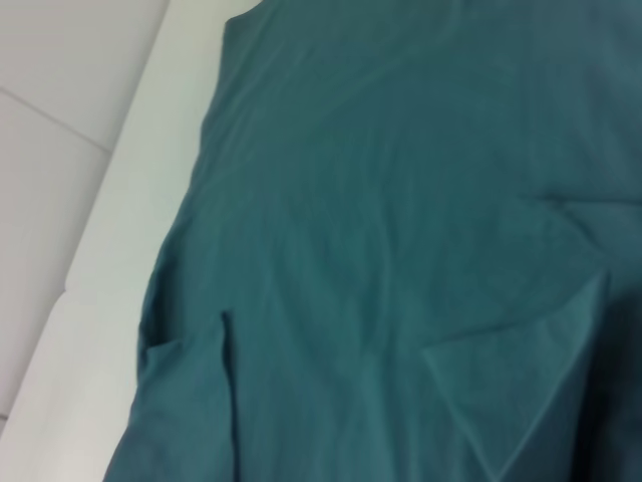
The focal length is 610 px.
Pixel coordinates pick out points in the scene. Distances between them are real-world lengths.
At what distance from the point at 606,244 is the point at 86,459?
0.441 m

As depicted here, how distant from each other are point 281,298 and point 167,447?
123 mm

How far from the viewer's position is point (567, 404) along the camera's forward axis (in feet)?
0.710

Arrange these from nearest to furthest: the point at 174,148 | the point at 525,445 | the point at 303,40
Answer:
the point at 525,445
the point at 303,40
the point at 174,148

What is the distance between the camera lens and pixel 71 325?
0.672 m

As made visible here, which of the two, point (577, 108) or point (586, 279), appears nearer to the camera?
point (586, 279)

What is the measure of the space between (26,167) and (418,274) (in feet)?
2.175

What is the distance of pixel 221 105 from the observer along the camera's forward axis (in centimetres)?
61.0

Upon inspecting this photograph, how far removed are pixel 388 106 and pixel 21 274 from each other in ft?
1.865

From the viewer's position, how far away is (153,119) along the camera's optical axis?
0.786m

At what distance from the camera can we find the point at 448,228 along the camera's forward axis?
0.305 m

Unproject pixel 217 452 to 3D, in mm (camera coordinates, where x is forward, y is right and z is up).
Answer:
(360, -64, -123)

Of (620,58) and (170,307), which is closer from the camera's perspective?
(620,58)

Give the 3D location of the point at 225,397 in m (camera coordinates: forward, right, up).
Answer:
(0.380, -0.063, -0.095)

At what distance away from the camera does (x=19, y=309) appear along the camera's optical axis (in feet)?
2.458

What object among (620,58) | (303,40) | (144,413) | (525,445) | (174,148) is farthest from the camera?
(174,148)

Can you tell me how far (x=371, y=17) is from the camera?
18.43 inches

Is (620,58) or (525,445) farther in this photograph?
(620,58)

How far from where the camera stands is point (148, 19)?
0.970 meters

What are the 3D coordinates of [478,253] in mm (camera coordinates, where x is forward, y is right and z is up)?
(282, 70, -4)

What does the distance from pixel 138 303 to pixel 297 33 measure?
0.288 meters

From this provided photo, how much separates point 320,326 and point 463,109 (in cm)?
14.5

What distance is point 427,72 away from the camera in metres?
0.382
